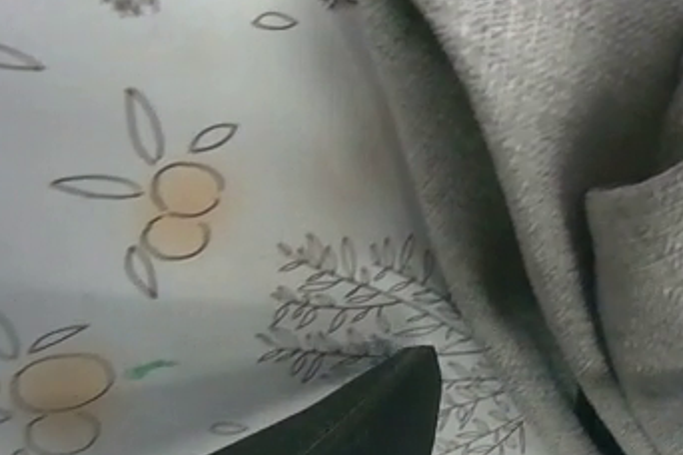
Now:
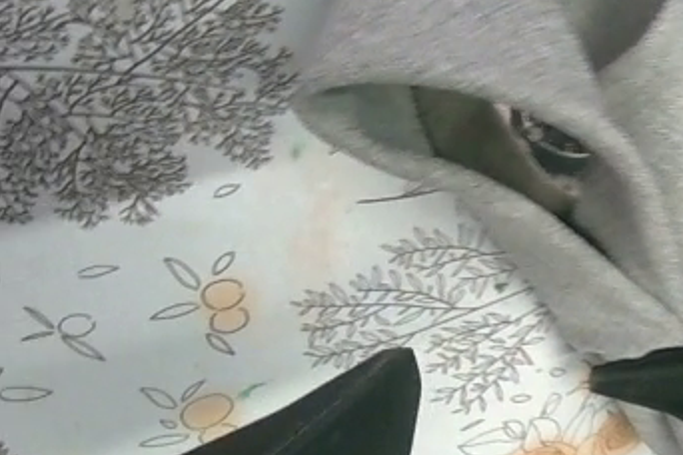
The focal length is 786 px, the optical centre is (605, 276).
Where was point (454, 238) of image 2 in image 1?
hidden
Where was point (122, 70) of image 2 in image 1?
out of view
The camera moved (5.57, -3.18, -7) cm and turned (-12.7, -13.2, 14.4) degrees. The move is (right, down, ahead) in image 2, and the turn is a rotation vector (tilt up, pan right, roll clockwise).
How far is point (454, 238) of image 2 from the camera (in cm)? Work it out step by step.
In image 1: hidden, so can't triangulate
Depth by eye: about 22.3 cm
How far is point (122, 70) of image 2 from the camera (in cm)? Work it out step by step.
In image 1: out of view, so can't triangulate
Depth by eye: about 15.8 cm
